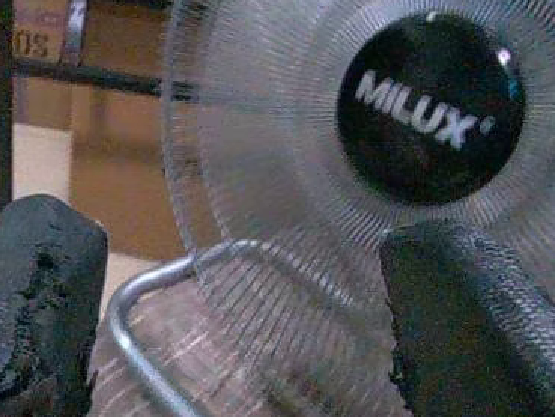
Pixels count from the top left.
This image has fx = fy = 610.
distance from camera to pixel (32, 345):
0.06 m.
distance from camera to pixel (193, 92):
0.37 m.
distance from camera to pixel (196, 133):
0.38 m.
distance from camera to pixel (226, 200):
0.38 m.
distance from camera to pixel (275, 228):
0.36 m.
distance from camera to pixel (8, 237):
0.08 m.
